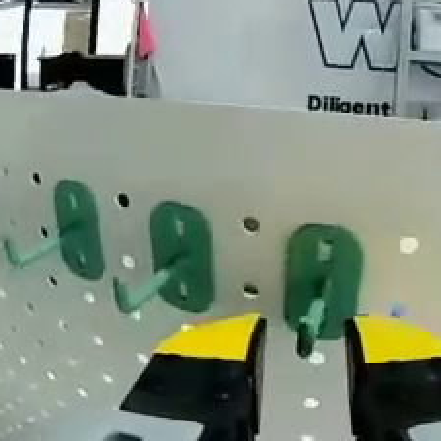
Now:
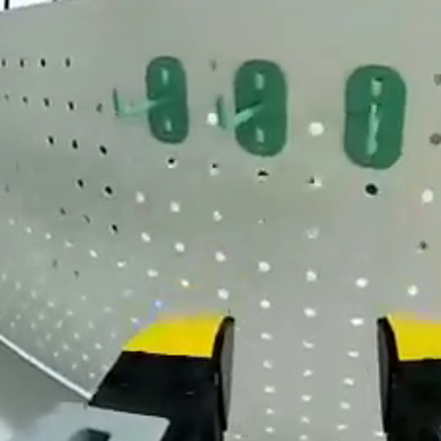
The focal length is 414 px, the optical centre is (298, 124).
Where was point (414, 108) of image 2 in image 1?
[374, 277]
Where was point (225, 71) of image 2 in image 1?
[139, 209]
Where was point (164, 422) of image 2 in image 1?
on the gripper
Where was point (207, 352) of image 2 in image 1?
on the gripper
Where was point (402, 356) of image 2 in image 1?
on the gripper
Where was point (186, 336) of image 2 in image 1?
on the gripper
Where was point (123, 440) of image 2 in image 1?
on the gripper
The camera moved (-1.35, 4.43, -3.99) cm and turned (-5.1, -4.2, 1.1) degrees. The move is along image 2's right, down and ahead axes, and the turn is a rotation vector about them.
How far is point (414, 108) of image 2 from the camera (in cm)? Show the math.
In image 1: (374, 277)
Lens distortion: too large to triangulate
Depth by eye ≈ 16.7 cm
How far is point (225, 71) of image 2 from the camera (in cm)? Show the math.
In image 1: (139, 209)
Lens distortion: too large to triangulate
Depth by eye ≈ 18.8 cm
